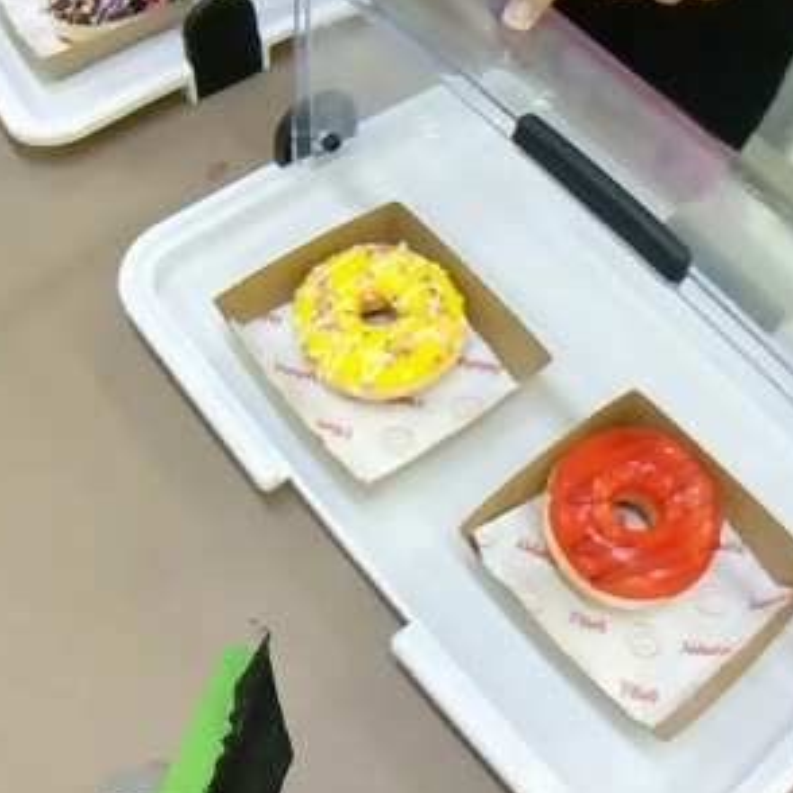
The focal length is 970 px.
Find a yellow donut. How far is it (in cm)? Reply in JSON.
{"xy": [378, 308], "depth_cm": 53.6}
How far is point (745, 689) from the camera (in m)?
0.461
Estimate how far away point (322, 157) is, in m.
0.573
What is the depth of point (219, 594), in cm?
46.4
